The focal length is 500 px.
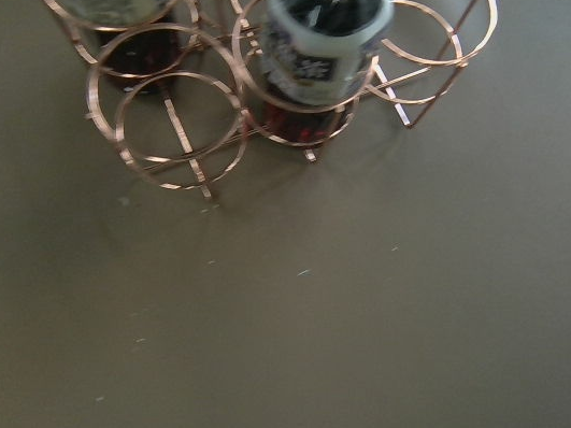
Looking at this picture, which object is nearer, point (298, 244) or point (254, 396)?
point (254, 396)

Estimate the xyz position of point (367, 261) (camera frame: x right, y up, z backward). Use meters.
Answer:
(0.063, -0.037, -0.383)

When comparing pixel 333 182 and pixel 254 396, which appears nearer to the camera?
pixel 254 396

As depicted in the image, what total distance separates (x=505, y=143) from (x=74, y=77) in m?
0.353

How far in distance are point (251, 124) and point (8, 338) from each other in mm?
232

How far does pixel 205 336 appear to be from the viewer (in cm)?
36.3

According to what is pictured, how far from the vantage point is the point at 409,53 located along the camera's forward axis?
0.424 metres

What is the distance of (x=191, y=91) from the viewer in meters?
0.400

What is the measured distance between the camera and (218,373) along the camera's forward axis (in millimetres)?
358

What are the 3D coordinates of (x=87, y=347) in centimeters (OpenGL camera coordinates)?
(-13.9, -9.4, -35.5)

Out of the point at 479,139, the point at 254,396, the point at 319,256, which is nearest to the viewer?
the point at 254,396

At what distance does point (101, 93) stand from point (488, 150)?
315mm

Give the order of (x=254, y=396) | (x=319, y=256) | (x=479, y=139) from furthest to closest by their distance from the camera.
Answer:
(x=479, y=139) > (x=319, y=256) > (x=254, y=396)

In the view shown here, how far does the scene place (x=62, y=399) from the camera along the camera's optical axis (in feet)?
1.138

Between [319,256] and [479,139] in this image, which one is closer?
[319,256]

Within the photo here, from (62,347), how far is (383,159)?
10.87 inches

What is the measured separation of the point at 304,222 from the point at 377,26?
176mm

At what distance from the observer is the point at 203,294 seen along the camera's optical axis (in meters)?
0.369

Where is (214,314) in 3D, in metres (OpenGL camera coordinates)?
(-0.052, -0.073, -0.366)

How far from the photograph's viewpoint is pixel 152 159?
383 mm

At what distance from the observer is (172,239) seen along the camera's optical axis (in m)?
0.375

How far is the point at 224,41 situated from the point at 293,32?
7.43 inches

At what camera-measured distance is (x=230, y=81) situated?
0.404 m
